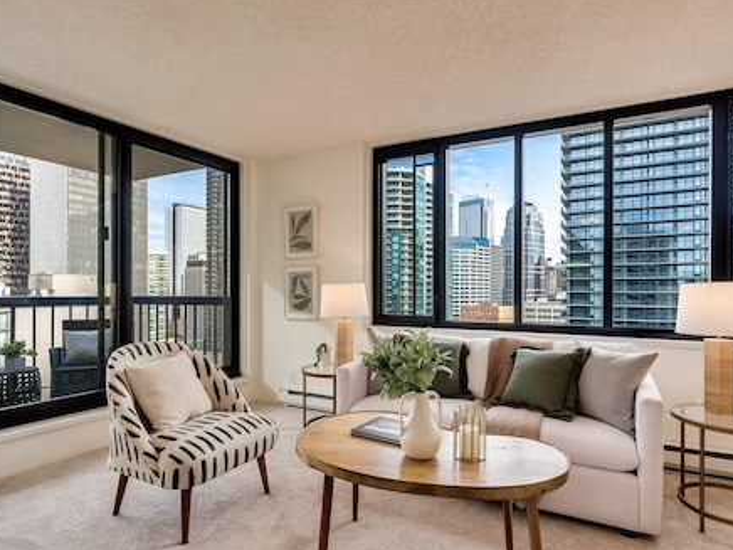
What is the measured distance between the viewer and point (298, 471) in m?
2.98

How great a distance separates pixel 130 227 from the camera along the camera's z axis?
3.86m

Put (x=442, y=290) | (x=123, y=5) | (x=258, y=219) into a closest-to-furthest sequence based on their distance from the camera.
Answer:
(x=123, y=5)
(x=442, y=290)
(x=258, y=219)

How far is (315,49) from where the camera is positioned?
2.66m

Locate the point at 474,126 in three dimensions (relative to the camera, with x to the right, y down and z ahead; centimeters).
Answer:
(90, -120, 385)

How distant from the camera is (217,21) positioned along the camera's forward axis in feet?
7.92

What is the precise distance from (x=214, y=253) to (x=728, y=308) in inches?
164

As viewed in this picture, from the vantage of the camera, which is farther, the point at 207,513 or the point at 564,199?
the point at 564,199

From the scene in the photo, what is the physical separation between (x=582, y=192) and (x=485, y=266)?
94 cm

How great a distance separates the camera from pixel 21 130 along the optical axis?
3.43 metres

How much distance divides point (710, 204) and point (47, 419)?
15.4ft

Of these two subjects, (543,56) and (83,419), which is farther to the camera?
(83,419)

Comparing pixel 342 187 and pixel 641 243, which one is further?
pixel 342 187

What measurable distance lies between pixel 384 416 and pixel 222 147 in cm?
324

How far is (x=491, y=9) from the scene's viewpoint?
7.34ft

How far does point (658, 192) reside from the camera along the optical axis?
10.5 feet

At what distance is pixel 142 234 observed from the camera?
13.2ft

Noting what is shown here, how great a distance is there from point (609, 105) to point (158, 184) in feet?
12.0

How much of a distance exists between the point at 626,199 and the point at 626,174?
7.2 inches

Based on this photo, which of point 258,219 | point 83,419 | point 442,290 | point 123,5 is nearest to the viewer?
point 123,5

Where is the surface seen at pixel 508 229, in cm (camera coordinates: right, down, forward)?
(118, -37, 381)

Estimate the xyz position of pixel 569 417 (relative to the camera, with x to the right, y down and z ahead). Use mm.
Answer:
(1098, 773, 2441)

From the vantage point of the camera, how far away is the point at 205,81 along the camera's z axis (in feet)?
10.2
